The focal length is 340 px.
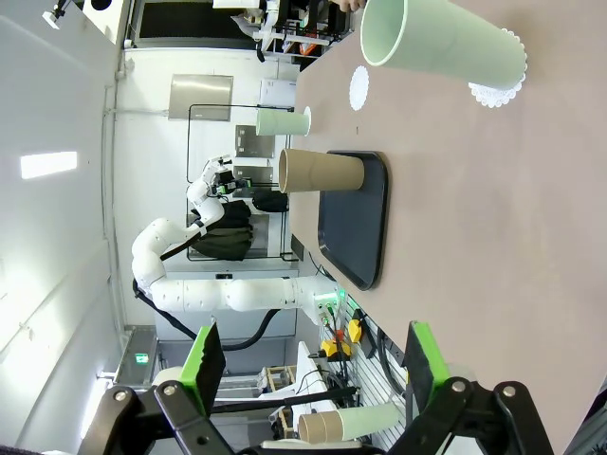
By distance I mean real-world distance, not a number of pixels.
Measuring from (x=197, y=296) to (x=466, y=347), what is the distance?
2.897ft

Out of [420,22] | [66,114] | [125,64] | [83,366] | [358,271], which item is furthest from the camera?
[125,64]

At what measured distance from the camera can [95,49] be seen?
9.561 ft

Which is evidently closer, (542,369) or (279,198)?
(542,369)

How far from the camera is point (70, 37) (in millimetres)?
2254

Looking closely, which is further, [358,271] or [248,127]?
[248,127]

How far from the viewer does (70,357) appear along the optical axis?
262.8 centimetres

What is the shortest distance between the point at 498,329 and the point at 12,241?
2.707 metres

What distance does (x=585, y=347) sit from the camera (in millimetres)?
216

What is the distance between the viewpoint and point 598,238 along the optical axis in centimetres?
21.1

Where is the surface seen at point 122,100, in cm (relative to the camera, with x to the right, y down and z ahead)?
(-246.3, -184.5, 392.1)

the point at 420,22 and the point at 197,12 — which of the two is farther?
the point at 197,12

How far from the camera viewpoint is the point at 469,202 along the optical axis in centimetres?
38.0

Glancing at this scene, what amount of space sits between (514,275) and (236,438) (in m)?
4.080

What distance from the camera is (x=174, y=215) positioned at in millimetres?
4399

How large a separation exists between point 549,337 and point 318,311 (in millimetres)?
937

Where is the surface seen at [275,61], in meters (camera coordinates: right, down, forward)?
(-0.402, -2.392, 4.244)

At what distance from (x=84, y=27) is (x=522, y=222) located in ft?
12.815

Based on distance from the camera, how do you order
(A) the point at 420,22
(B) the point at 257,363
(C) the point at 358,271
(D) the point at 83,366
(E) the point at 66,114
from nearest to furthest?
(A) the point at 420,22, (C) the point at 358,271, (E) the point at 66,114, (D) the point at 83,366, (B) the point at 257,363

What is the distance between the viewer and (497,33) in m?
0.248

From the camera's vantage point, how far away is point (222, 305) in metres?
1.091

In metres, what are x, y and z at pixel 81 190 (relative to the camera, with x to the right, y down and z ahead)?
(-2.414, -0.500, 3.121)

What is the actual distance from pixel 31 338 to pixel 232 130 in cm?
343.7
